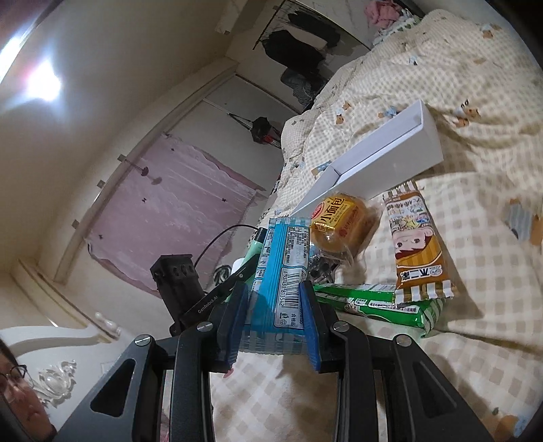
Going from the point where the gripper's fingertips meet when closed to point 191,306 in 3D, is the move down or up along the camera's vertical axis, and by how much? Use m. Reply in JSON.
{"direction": "down", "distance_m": 0.067}

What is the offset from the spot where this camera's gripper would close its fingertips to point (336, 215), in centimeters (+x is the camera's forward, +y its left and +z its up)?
(6.3, -5.8, 5.3)

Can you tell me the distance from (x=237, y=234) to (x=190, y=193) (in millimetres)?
574

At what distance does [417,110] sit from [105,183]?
78.28 inches

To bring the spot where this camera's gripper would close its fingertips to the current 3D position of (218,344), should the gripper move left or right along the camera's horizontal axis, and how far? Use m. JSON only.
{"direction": "left", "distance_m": 0.022}

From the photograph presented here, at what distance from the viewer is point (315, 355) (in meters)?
0.067

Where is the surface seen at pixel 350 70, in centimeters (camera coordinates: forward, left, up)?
(87.3, -43.5, 92.3)

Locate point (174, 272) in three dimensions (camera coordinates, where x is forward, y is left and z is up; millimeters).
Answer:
(278, 145, -57)

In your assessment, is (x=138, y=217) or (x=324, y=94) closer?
(x=324, y=94)

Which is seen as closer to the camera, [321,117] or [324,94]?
[321,117]

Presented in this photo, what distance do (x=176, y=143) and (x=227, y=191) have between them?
0.743 m

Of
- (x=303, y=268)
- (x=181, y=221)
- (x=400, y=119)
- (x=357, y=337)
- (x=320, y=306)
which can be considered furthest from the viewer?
(x=181, y=221)

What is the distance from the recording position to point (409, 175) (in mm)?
184

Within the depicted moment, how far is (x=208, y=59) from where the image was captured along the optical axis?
75.77 inches

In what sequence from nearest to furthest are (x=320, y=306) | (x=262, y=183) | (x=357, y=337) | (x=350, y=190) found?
1. (x=357, y=337)
2. (x=320, y=306)
3. (x=350, y=190)
4. (x=262, y=183)

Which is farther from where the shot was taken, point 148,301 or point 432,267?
point 148,301

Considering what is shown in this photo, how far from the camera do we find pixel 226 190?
6.371 ft

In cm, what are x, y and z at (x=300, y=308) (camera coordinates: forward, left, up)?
(10.6, -1.4, -4.0)

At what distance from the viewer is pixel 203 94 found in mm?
2056

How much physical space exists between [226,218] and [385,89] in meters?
1.700

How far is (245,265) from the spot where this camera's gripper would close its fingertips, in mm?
153

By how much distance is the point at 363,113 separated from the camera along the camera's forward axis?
40.8 cm

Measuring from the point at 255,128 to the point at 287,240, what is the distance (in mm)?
2376

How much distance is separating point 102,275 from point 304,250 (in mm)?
1822

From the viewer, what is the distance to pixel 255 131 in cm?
219.2

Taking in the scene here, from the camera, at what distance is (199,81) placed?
1.920 metres

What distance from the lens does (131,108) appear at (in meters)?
1.364
